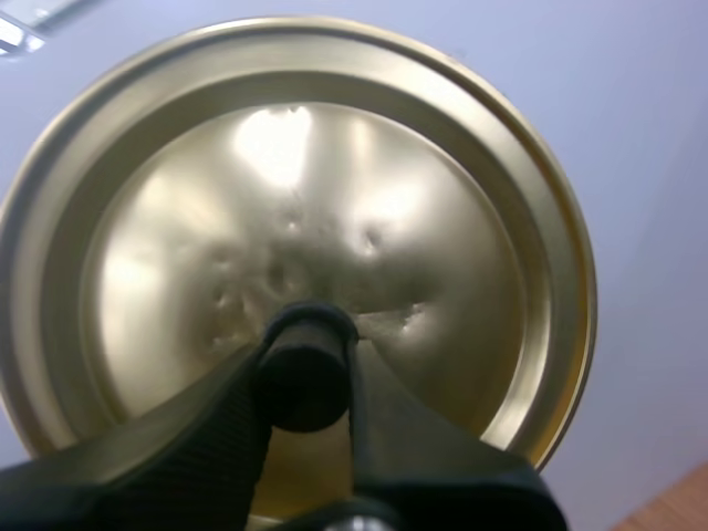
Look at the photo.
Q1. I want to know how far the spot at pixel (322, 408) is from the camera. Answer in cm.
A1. 11.2

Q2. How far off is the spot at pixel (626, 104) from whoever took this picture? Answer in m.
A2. 0.418

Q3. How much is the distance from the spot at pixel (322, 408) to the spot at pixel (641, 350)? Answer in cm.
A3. 52.0

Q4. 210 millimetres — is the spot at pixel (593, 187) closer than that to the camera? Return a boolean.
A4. false

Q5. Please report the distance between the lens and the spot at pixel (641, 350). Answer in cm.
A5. 50.2

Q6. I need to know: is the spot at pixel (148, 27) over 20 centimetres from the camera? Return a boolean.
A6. true

